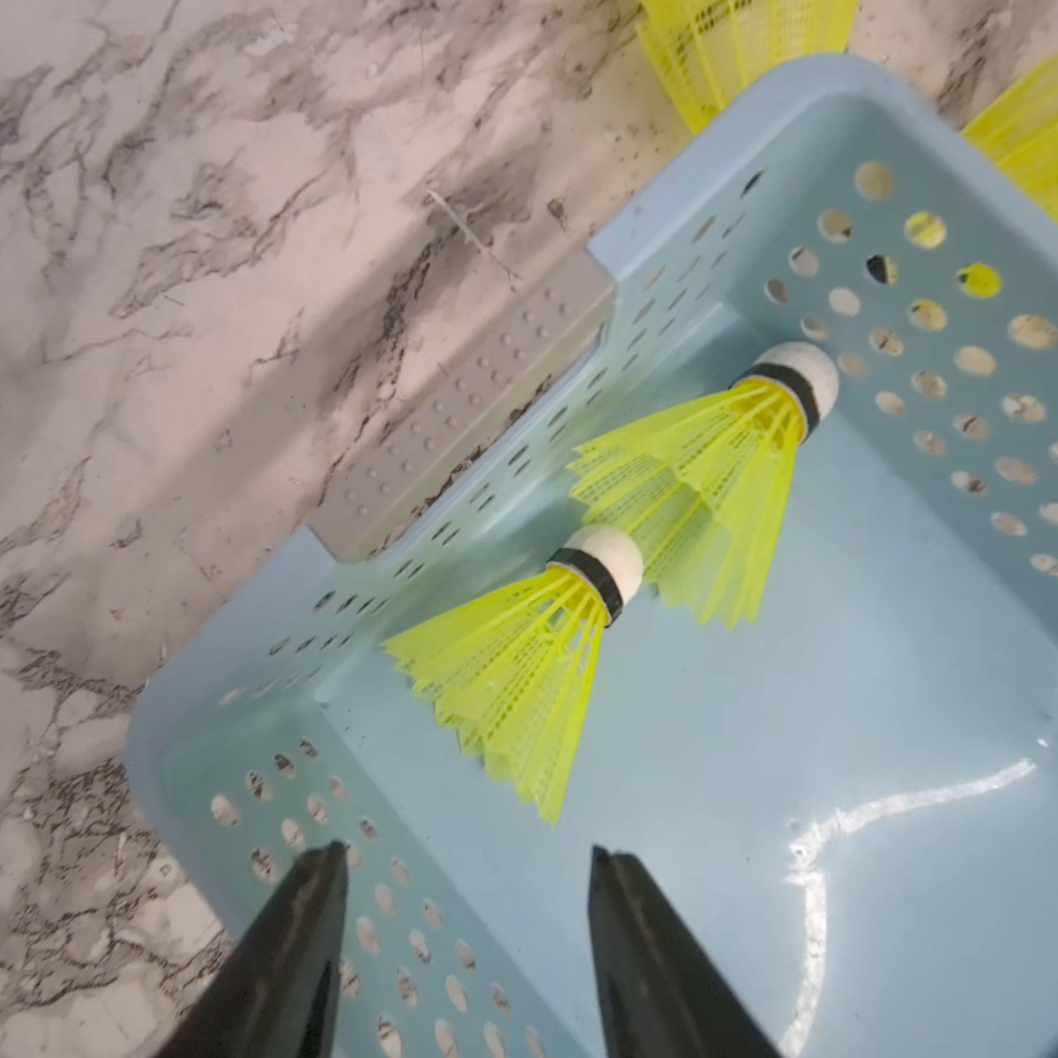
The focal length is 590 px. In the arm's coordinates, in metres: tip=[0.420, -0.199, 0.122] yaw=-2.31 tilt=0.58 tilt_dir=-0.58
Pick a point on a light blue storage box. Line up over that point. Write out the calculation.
Light blue storage box: pixel (949, 791)
Where the gripper would land: (493, 734)
Error right in the image ≈ 0.142 m
Error up in the image ≈ -0.014 m
Image right, in the arm's axes = (cos(yaw), sin(yaw)) = (cos(-2.31), sin(-2.31)) = (-0.674, -0.739)
Image up, in the arm's axes = (-sin(yaw), cos(yaw)) = (0.739, -0.674)
Move = error right × image right + error up × image up = 0.142 × (-0.674, -0.739) + (-0.014) × (0.739, -0.674) = (-0.106, -0.096) m
New position = tip + move = (0.420, -0.199) + (-0.106, -0.096) = (0.314, -0.295) m
Distance to move = √((-0.106)² + (-0.096)²) = 0.143 m
Lined up before the move (within 0.02 m)? 0.143 ≥ 0.02, so no
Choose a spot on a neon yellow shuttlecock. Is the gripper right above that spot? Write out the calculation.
Neon yellow shuttlecock: pixel (685, 475)
Where the gripper would land: (493, 734)
Error right in the image ≈ 0.053 m
Error up in the image ≈ 0.071 m
Image right, in the arm's axes = (cos(yaw), sin(yaw)) = (cos(-2.31), sin(-2.31)) = (-0.674, -0.739)
Image up, in the arm's axes = (-sin(yaw), cos(yaw)) = (0.739, -0.674)
Move = error right × image right + error up × image up = 0.053 × (-0.674, -0.739) + 0.071 × (0.739, -0.674) = (0.017, -0.087) m
New position = tip + move = (0.420, -0.199) + (0.017, -0.087) = (0.437, -0.286) m
Distance to move = √(0.017² + (-0.087)²) = 0.089 m
Lined up (within 0.02 m)? 0.089 ≥ 0.02, so no
